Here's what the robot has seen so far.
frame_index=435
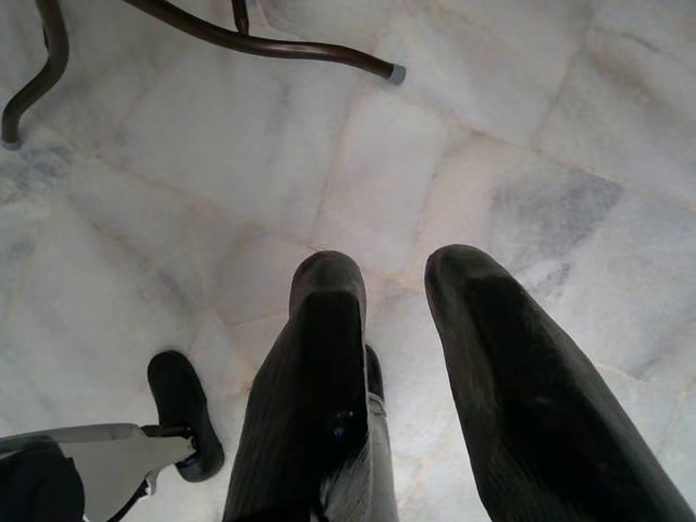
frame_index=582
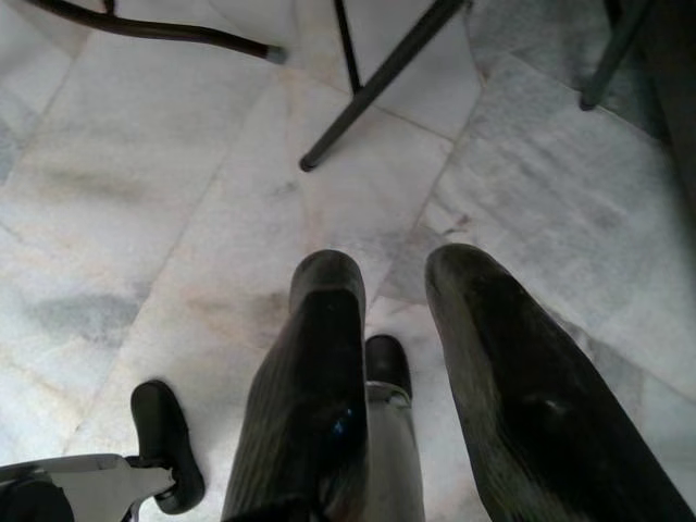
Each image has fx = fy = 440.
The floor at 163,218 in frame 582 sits 695 millimeters from the camera.
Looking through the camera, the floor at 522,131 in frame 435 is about 647 millimeters away.
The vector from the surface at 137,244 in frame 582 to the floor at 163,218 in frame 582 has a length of 59 millimeters.
